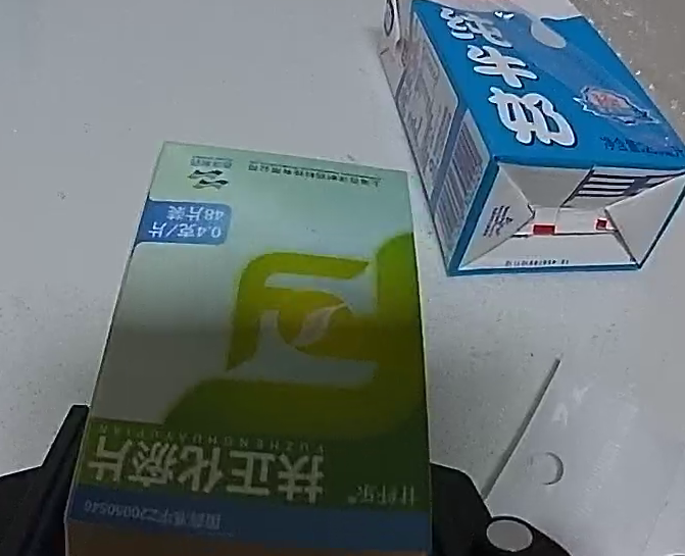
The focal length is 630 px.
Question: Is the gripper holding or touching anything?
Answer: The green box sits between the black gripper parts, but it isn't clear whether they are gripping it.

Question: Compute the depth of the surface at (610,190) in camera coordinates.
Answer: 149mm

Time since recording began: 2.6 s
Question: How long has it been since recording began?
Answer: It has been 2.6 seconds since recording began.

Question: How far back from the lens is the surface at (38,360)?
Answer: 136mm

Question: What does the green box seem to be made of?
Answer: It seems to be made of thin printed cardboard.

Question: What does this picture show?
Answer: A green box and a blue and white carton with Chinese writing are on a pale surface, with black gripper parts at the bottom edge and a clear plastic-looking item at the right.

Question: Which is the far one, the surface at (671,516) or the green cardboard medicine box near (268,357)?
Answer: the surface at (671,516)

